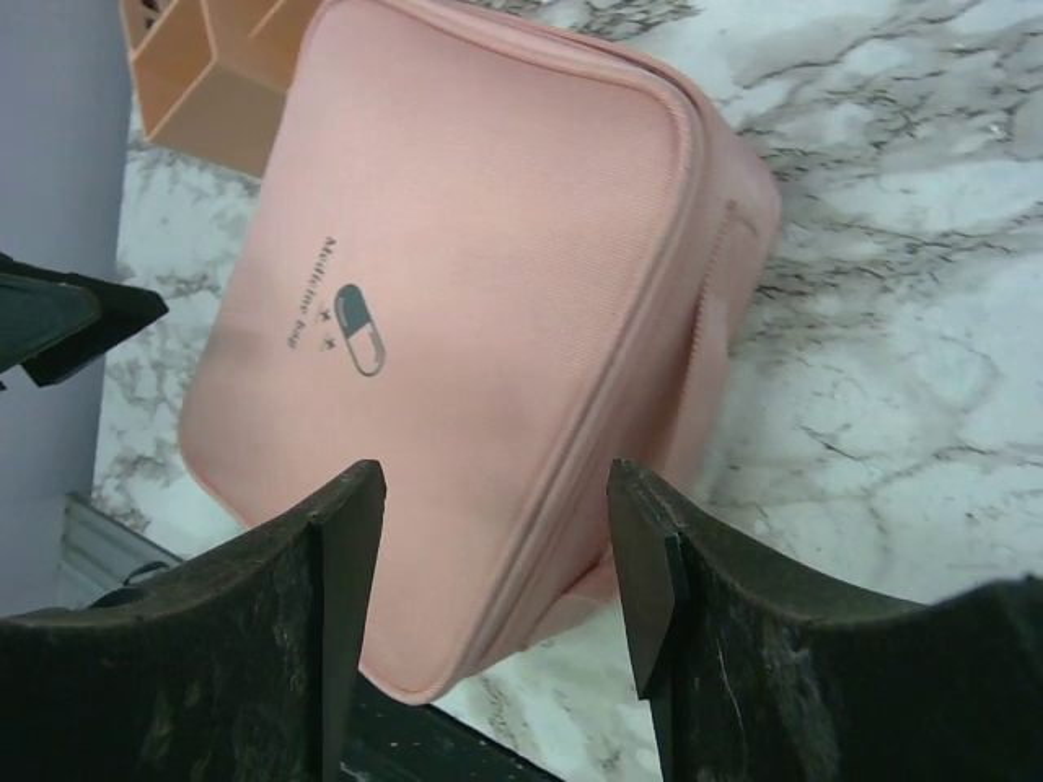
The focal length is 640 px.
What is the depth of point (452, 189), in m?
0.232
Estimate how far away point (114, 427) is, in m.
0.596
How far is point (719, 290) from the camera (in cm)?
22.2
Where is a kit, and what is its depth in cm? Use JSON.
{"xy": [473, 263], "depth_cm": 22.5}
